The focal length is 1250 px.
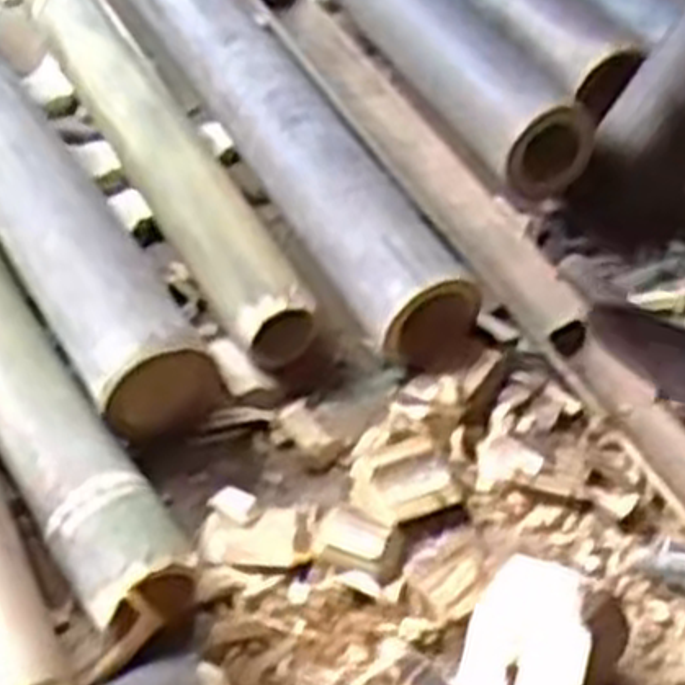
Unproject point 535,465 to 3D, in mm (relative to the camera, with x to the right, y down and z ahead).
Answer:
(110, 69, 722)

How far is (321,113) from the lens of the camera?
2.847 feet

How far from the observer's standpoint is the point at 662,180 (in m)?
0.845

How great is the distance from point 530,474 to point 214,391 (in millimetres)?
195

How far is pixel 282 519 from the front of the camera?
0.717 meters

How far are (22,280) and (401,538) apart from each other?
0.295 metres

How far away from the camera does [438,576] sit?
68.5 centimetres

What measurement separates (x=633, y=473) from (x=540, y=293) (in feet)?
0.430

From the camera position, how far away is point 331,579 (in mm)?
687

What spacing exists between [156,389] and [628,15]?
0.478m

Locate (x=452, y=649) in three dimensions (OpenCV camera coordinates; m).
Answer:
(0.057, 0.160, 0.669)

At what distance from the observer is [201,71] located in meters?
0.927

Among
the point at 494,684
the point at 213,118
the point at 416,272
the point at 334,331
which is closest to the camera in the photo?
the point at 494,684

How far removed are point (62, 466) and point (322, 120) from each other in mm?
319

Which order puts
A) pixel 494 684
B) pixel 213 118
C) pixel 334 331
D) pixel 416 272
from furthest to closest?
pixel 213 118 > pixel 334 331 > pixel 416 272 > pixel 494 684

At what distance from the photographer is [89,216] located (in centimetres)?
79.9

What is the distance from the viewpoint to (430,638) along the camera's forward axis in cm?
67.2

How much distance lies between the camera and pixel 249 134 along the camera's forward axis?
882 millimetres

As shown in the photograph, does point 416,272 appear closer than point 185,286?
Yes

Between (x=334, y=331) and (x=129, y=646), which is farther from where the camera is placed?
(x=334, y=331)

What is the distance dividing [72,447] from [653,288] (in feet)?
1.261

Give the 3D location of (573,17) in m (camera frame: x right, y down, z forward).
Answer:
(0.176, -0.248, 0.935)
